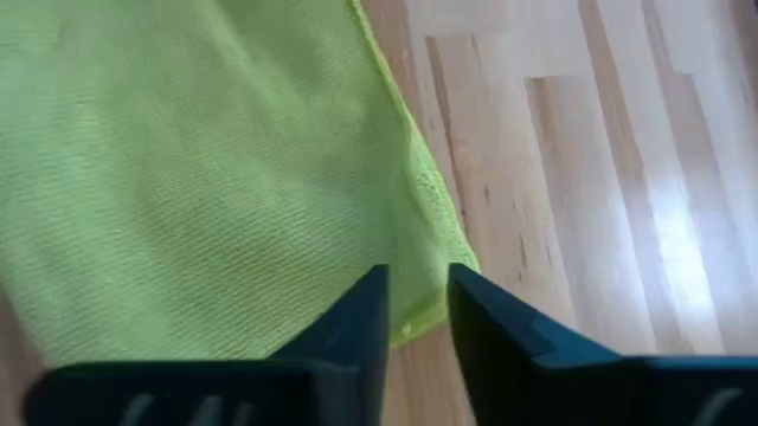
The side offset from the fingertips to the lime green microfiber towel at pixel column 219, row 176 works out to 0.07 metres to the left.
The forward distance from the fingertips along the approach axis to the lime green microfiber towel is 0.03 metres.
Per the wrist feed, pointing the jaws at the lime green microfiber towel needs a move up.
